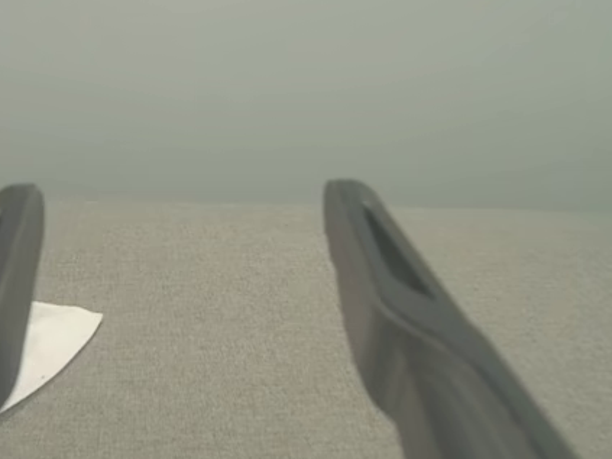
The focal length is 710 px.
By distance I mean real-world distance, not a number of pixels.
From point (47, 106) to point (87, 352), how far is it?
1.600ft

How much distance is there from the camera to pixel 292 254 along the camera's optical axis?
451 mm

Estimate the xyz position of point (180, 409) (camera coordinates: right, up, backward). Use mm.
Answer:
(-55, -78, -313)

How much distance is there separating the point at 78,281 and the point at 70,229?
0.237ft

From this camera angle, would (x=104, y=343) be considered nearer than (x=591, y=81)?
Yes

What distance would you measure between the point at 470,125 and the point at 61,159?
47.2 cm

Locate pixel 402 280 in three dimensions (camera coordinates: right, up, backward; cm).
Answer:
(1.2, -0.6, -9.2)

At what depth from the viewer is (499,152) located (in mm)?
869

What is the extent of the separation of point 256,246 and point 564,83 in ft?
1.75

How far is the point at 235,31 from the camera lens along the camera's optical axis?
0.74 metres

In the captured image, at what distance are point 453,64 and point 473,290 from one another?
0.44m

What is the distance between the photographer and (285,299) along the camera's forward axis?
39.9 cm

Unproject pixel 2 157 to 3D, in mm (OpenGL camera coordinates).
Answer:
(-345, 80, -765)

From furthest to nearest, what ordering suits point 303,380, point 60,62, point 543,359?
point 60,62
point 543,359
point 303,380

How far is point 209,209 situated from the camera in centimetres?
51.2

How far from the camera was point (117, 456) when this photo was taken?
28.5cm

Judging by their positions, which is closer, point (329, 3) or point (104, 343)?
point (104, 343)

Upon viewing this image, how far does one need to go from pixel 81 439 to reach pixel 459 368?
0.25m

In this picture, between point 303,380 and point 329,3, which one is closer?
point 303,380

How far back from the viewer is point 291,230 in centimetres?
48.6

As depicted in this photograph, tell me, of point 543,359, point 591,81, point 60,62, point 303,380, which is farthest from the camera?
point 591,81

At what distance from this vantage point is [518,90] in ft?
2.75

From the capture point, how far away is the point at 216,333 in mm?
363
